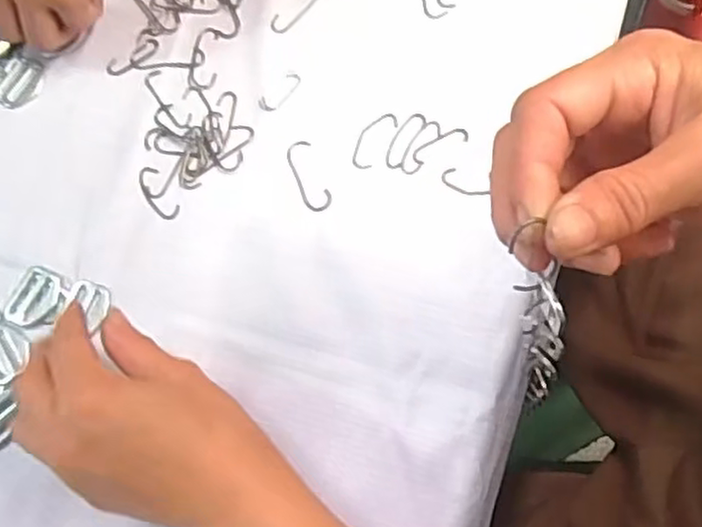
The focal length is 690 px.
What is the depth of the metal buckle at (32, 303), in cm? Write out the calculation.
Edges: (55, 273), (21, 329)
Actual size ≈ 3.6 cm
Size in the image = √((55 - 21)² + (329 - 273)²) = 66 px
Depth = focal length · actual size / size in the image = 690 · 3.6 / 66 = 37.6 cm
